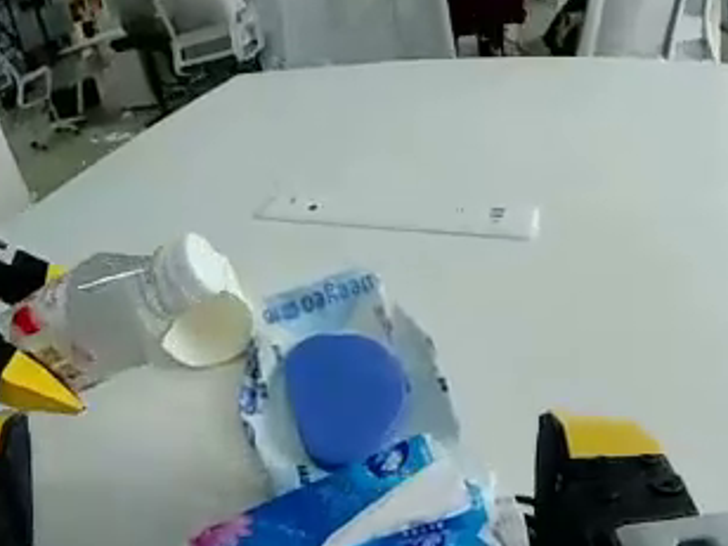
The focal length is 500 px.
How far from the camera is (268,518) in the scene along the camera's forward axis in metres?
0.22

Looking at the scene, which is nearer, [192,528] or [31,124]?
[192,528]

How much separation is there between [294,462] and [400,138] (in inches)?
19.53

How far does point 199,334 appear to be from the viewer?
363 millimetres

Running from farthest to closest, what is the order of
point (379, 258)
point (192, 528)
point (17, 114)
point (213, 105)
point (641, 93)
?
1. point (17, 114)
2. point (213, 105)
3. point (641, 93)
4. point (379, 258)
5. point (192, 528)

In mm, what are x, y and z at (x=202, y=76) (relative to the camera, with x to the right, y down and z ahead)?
(-1003, -1231, 2855)

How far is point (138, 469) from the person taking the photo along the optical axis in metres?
0.30

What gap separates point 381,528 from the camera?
0.18m

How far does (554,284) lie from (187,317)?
11.41 inches

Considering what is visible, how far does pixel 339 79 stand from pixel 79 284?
86.0 cm

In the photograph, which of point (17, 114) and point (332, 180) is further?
point (17, 114)

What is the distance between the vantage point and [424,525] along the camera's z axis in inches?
7.56

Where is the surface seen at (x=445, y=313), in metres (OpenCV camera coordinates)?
(0.064, 0.032, 0.391)

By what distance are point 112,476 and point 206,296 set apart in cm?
17.7

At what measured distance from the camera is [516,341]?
354 millimetres

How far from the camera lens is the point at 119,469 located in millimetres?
301

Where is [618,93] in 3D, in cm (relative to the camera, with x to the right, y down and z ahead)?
(42.5, -26.8, 70.2)

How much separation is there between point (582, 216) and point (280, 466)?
1.173 feet

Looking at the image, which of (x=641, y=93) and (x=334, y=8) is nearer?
(x=641, y=93)

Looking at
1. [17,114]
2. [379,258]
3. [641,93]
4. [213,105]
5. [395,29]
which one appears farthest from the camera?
[17,114]

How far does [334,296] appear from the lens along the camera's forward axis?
1.293ft

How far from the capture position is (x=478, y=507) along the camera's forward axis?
19.7cm

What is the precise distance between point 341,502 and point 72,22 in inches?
224.28
